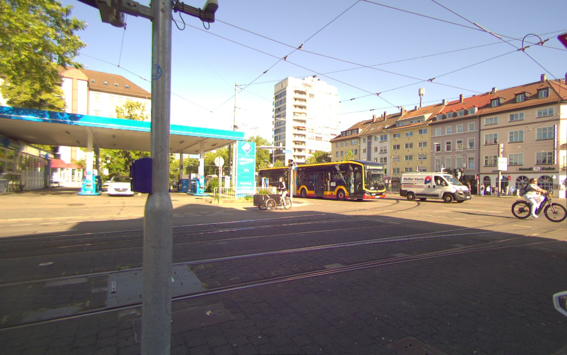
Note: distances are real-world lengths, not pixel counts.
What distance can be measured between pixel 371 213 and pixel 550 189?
1982 inches

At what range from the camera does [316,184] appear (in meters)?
26.8

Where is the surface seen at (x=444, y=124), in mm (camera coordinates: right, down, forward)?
(33097, -10950, 60572)

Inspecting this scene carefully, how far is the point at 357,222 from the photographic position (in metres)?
9.55

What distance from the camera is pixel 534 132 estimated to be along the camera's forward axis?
157ft

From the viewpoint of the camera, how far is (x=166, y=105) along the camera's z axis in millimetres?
1705

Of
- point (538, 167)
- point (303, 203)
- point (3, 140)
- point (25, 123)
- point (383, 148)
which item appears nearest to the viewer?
point (303, 203)

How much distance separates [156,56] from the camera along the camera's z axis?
154 cm

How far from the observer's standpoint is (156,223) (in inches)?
355

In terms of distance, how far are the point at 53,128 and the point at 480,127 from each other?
6334cm

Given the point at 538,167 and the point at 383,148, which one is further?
the point at 383,148

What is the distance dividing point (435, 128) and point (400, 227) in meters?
62.2

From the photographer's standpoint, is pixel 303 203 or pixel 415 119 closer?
pixel 303 203

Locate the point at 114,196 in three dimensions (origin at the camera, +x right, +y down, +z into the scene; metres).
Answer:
(-10.90, 1.05, 18.46)

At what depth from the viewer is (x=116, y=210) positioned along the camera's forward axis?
43.2ft

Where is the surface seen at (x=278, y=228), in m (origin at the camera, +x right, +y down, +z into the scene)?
(-0.22, 1.31, 8.17)

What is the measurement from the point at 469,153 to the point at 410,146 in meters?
13.3

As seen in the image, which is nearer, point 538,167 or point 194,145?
point 194,145

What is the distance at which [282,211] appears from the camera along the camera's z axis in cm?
1301

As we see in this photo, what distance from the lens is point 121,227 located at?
7996 mm

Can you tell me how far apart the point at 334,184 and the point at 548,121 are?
43.9 meters

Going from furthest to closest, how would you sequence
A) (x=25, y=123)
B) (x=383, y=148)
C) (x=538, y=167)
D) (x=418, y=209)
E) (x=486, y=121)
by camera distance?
(x=383, y=148)
(x=486, y=121)
(x=538, y=167)
(x=25, y=123)
(x=418, y=209)

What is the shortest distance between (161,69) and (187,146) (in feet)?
106
